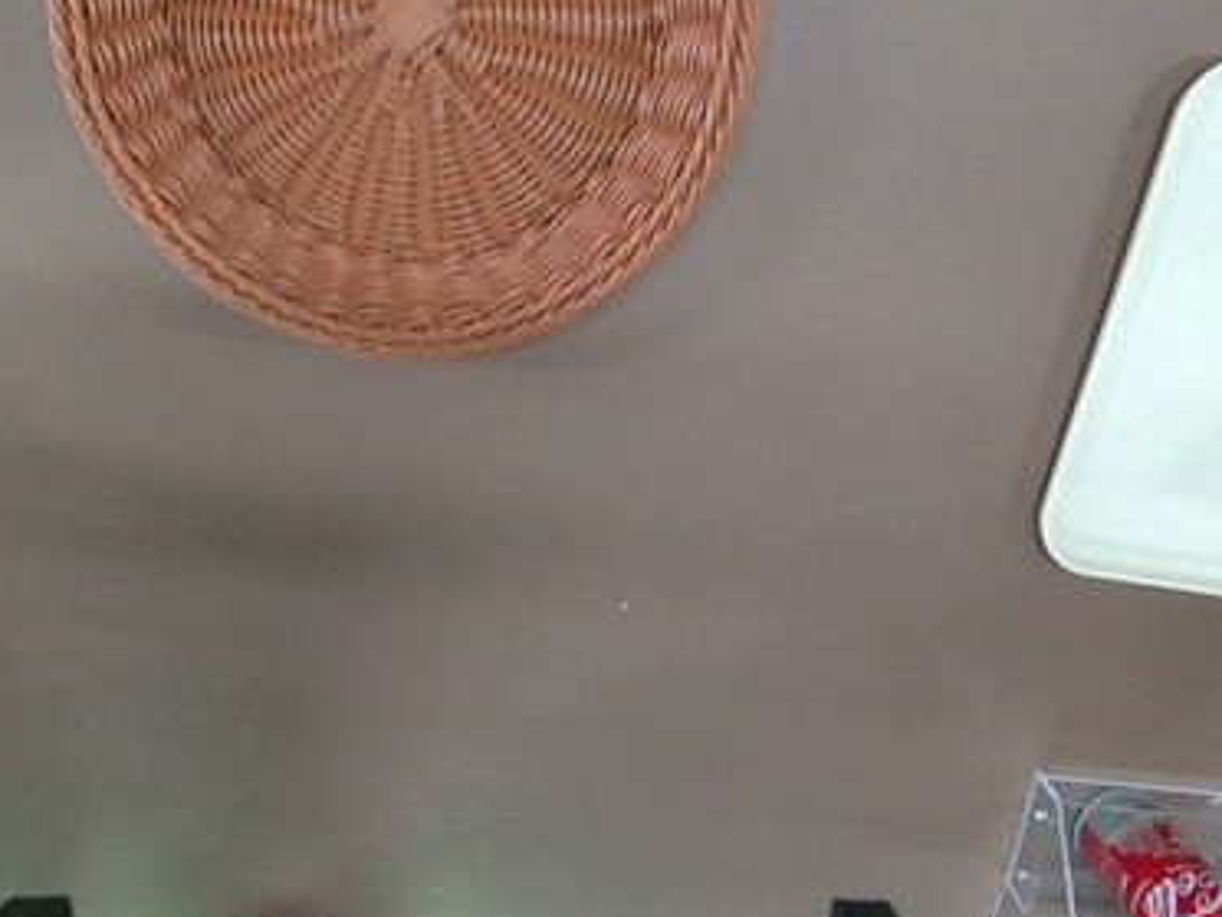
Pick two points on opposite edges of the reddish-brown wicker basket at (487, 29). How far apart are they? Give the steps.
True span ~ 29.2 cm
Edges: (54, 29), (757, 29)
Span in pixels = 757 - 54 = 703 px
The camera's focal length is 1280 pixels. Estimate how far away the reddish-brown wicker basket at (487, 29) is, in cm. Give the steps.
Distance = focal length * true span / span in pixels = 1280 * 29.2 / 703 = 53.2 cm
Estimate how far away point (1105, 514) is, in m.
0.676
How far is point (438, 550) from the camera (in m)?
0.676
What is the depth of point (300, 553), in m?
0.675
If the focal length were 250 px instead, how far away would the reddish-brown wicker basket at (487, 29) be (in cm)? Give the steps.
Distance = focal length * true span / span in pixels = 250 * 29.2 / 703 = 10.4 cm
